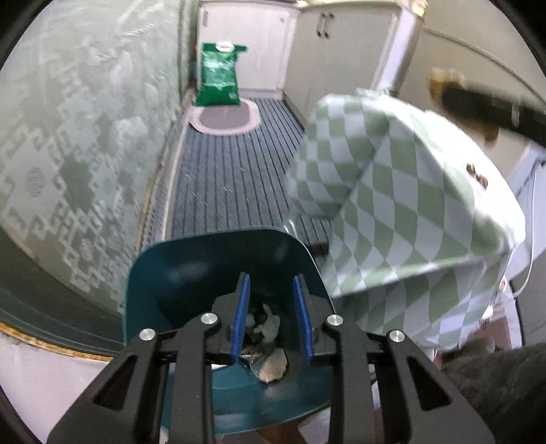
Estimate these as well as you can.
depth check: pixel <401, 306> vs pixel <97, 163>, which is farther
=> Pixel <97, 163>.
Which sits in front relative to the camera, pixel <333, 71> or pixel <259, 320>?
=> Pixel <259, 320>.
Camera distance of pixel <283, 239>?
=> 0.262m.
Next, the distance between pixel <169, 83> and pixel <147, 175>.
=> 0.394m.
